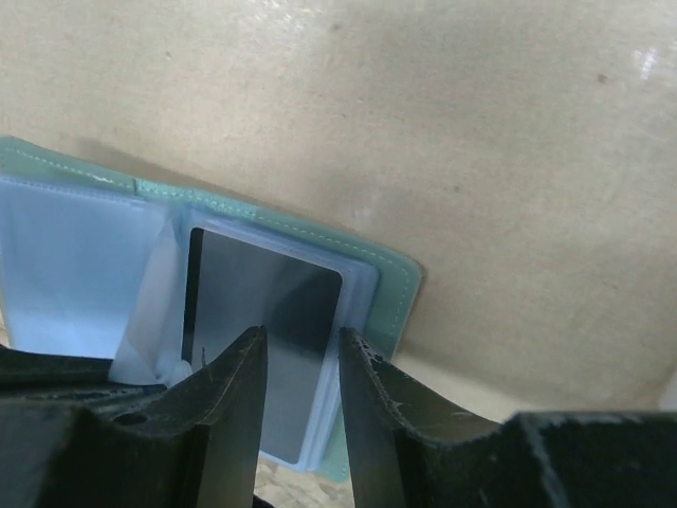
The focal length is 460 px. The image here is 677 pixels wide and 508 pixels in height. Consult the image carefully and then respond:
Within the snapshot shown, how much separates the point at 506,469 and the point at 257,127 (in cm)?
13.4

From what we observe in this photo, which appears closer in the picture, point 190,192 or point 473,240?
point 473,240

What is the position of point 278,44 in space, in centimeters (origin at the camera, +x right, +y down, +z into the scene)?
(-1.8, -6.3, 13.7)

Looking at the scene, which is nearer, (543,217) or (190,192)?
(543,217)

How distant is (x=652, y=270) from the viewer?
0.122m

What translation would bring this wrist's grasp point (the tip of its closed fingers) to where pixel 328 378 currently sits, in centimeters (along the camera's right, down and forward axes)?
(0.8, 1.6, 1.6)

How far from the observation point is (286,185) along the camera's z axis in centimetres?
15.2

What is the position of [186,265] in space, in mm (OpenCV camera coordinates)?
(-55, 4, 161)

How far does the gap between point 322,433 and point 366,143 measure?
0.108 m

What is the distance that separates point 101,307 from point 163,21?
4.05 inches

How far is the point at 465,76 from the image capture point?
4.81 inches

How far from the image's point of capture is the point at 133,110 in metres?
0.164

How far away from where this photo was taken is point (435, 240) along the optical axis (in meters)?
0.140

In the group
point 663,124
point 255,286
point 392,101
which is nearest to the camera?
point 663,124

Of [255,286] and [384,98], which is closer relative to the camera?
[384,98]

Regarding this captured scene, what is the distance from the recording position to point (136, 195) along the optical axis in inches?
6.37

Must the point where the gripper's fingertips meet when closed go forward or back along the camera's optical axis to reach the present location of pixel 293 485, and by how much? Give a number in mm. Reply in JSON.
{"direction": "forward", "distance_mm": 57}

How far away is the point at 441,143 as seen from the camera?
0.130m

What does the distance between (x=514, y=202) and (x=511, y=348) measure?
0.045 m

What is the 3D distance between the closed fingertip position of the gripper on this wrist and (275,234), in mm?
37

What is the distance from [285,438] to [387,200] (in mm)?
103

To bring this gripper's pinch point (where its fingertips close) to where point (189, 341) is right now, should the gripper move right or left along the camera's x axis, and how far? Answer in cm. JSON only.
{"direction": "left", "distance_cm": 4.4}

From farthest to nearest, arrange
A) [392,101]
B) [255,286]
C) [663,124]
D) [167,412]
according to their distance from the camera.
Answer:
[255,286] → [392,101] → [663,124] → [167,412]

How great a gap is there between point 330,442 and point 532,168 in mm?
125

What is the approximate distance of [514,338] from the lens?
14.1 cm

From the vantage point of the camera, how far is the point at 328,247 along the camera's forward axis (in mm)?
152

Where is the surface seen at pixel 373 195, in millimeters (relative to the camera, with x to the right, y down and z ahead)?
(11, -18, 142)
